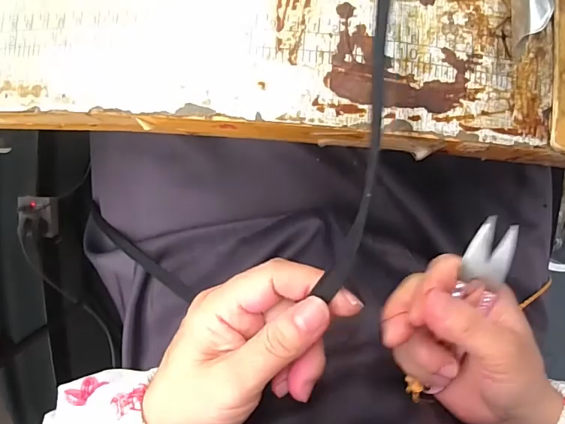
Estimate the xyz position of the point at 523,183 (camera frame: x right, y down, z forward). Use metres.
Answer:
(0.222, -0.025, 0.385)

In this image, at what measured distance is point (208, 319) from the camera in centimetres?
19.9

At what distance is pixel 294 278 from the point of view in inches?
7.72

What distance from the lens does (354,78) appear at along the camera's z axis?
0.697ft

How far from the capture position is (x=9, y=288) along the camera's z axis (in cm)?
96.6

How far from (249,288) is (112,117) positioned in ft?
0.35

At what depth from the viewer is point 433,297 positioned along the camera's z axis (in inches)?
7.72

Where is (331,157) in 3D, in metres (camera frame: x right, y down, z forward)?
(0.044, -0.049, 0.415)

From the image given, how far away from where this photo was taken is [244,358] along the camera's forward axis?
0.617 feet

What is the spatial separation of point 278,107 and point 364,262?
184mm

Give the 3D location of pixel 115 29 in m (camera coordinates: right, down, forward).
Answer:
(-0.083, -0.088, 0.204)

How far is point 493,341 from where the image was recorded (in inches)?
7.57

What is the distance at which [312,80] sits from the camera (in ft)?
0.69

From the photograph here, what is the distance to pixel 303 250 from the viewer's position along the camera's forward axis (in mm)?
358
